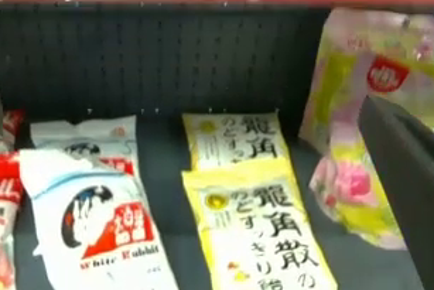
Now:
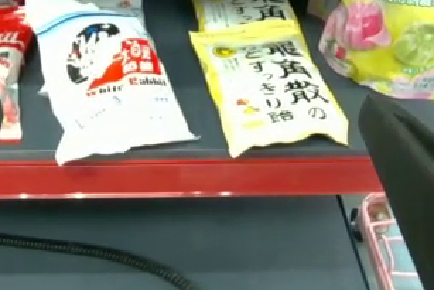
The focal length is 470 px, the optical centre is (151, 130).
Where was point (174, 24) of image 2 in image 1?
[167, 150]
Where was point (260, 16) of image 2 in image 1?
[252, 152]
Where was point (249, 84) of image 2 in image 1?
[240, 243]
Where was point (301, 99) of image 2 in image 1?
[291, 263]
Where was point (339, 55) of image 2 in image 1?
[329, 203]
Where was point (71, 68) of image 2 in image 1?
[65, 232]
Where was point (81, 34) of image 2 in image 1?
[75, 199]
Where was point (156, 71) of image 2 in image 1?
[148, 237]
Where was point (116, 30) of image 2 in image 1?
[109, 194]
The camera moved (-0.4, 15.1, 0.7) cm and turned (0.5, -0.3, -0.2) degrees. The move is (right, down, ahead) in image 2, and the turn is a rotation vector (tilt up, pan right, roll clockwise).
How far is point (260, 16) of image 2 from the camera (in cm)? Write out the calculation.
In image 1: (252, 152)
Lens distortion: small
Without the rotation = (252, 152) rotated by (-0.5, 0.3, 0.2) degrees = (255, 156)
Parallax in y = 156 − 16 = 140 px
Pixels from centre = 156 − 130 = 26 px
Depth = (focal length × move down − pixels from centre × move ahead) / parallax = (470 × 15.1 − 26 × 0.7) / 140 = (7097 − 18.2) / 140 = 7078.8 / 140 = 50.6 cm
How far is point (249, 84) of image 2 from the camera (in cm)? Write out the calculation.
In image 1: (240, 243)
Lens distortion: small
Without the rotation = (240, 243) rotated by (-0.5, 0.3, 0.2) degrees = (242, 248)
Parallax in y = 248 − 84 = 164 px
Pixels from centre = 248 − 130 = 118 px
Depth = (focal length × move down − pixels from centre × move ahead) / parallax = (470 × 15.1 − 118 × 0.7) / 164 = (7097 − 82.6) / 164 = 7014.4 / 164 = 42.8 cm
